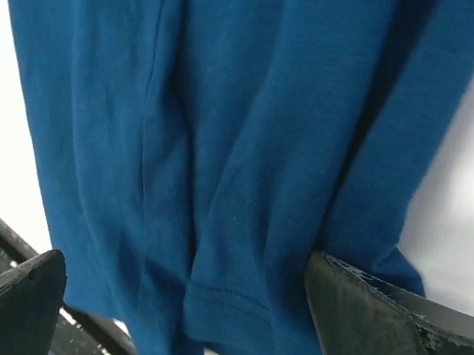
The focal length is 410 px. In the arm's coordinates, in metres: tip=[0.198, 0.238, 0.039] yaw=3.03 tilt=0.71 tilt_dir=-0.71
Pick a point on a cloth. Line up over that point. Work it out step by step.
Cloth: at (244, 85)
Going straight down, the gripper lands at: (199, 249)
Error right in the picture ≈ 0.010 m
Error up in the picture ≈ 0.062 m
Picture right, in the arm's axes = (cos(yaw), sin(yaw)) = (cos(3.03), sin(3.03)) = (-0.994, 0.111)
Picture up, in the arm's axes = (-sin(yaw), cos(yaw)) = (-0.111, -0.994)
Move = error right × picture right + error up × picture up = 0.010 × (-0.994, 0.111) + 0.062 × (-0.111, -0.994) = (-0.017, -0.061) m
New position = tip + move = (0.198, 0.238) + (-0.017, -0.061) = (0.181, 0.177) m
Distance to move = √((-0.017)² + (-0.061)²) = 0.063 m
Lined up already (within 0.02 m)? 0.063 ≥ 0.02, so no
